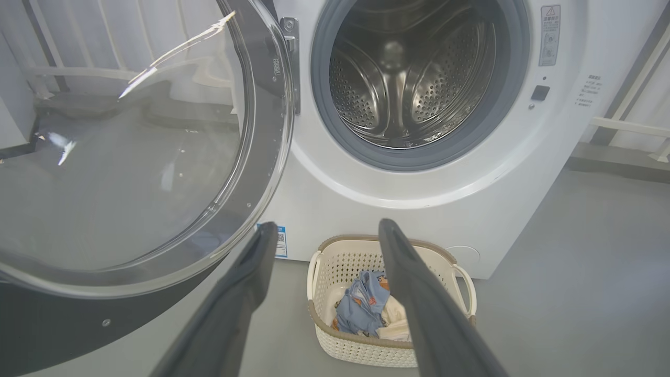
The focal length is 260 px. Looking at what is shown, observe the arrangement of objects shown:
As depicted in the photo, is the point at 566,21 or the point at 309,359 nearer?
the point at 566,21

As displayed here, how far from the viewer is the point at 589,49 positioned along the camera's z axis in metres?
0.326

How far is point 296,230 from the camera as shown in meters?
0.570

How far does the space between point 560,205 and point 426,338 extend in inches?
45.78

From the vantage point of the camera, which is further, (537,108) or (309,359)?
(309,359)

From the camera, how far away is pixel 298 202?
1.724ft

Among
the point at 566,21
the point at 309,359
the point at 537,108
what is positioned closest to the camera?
the point at 566,21

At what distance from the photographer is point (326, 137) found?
0.453m

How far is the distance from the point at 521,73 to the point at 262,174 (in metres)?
0.387

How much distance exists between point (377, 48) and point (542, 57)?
31.2 cm

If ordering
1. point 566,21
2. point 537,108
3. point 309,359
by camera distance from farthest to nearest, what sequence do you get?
point 309,359
point 537,108
point 566,21

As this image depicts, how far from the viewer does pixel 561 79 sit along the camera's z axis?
1.189 feet

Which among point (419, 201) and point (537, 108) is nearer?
point (537, 108)

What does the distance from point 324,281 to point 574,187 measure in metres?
1.126

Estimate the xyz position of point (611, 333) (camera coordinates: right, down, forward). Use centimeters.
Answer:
(60.7, 32.3, 52.4)

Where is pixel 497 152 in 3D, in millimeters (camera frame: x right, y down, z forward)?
(282, -55, 439)

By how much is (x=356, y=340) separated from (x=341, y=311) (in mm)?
126

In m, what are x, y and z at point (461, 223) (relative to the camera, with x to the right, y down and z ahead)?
(0.258, 0.079, 0.516)

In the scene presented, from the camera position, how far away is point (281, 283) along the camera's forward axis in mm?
603

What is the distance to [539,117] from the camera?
15.67 inches

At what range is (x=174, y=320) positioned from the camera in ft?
1.683

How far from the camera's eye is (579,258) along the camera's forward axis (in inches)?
27.60

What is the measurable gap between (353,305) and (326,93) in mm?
379
